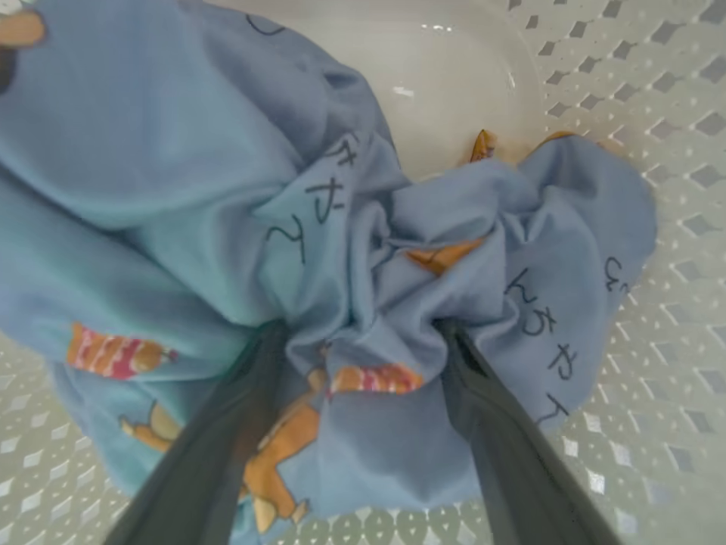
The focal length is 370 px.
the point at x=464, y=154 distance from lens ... 14.8 cm
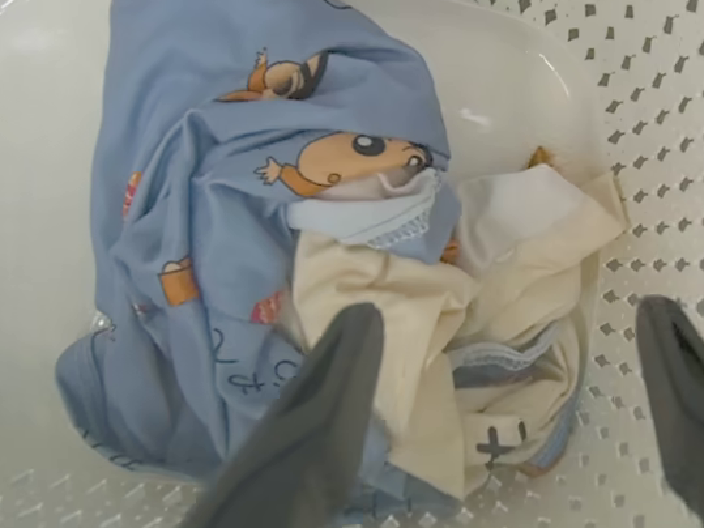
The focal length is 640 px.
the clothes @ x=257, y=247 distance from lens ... 18.9 cm
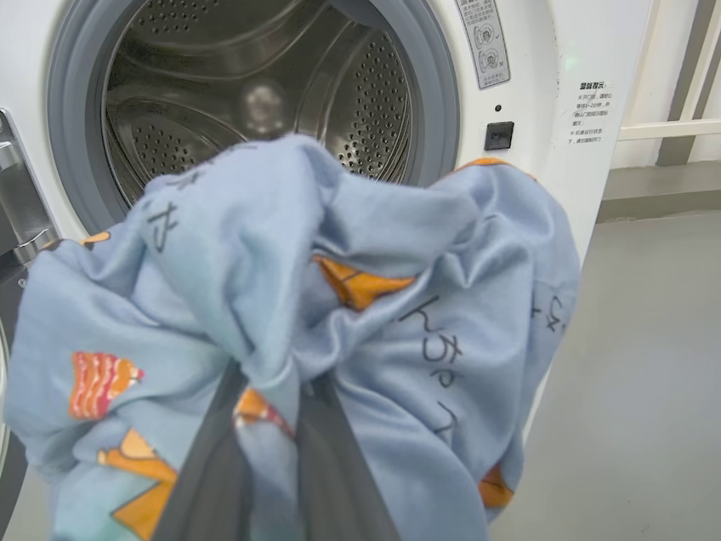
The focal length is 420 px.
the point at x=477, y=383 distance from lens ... 10.9 cm
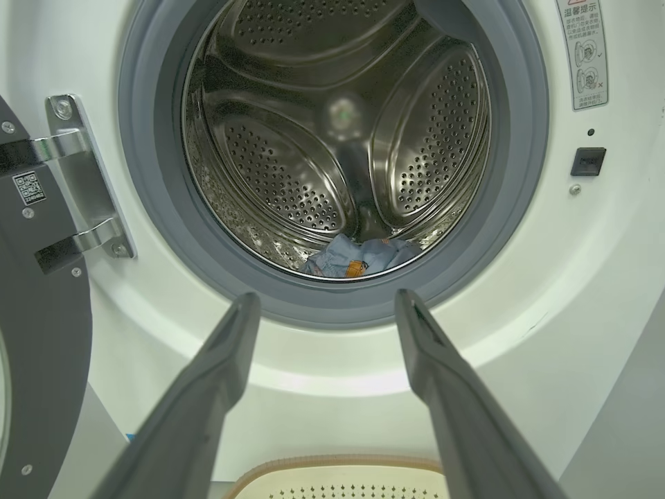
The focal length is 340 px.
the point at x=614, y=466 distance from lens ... 48.1 cm
